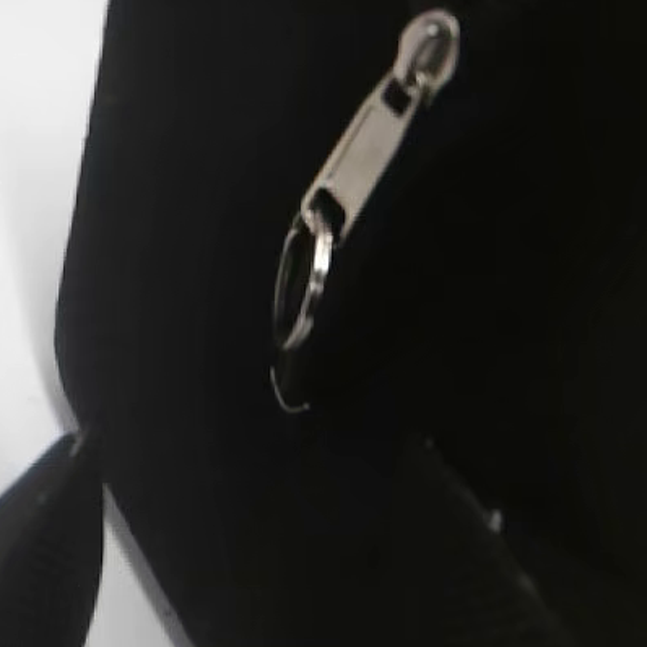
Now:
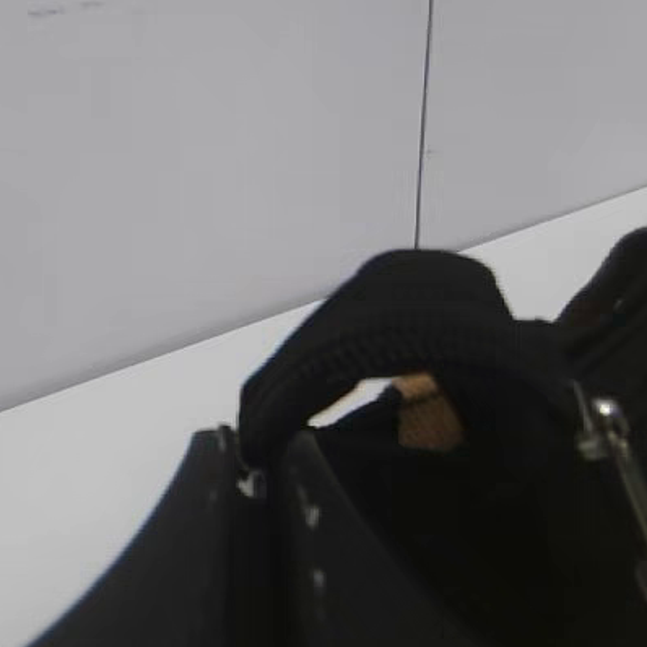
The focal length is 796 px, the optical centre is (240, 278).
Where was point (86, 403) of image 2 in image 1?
out of view
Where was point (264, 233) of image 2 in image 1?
out of view
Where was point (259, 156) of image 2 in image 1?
out of view
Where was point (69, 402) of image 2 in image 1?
out of view
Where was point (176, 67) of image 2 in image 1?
out of view
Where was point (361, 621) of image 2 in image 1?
on the gripper
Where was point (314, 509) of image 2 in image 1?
on the gripper
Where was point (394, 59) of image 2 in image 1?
out of view
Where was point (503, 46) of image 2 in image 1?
out of view
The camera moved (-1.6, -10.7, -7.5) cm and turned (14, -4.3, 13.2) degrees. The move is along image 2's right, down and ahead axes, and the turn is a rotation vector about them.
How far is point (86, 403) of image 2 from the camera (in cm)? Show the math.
Match in image 1: out of view, so can't triangulate
Depth by eye ~ 50.2 cm
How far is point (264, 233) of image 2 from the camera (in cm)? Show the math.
Match in image 1: out of view, so can't triangulate
Depth by eye ~ 54.2 cm
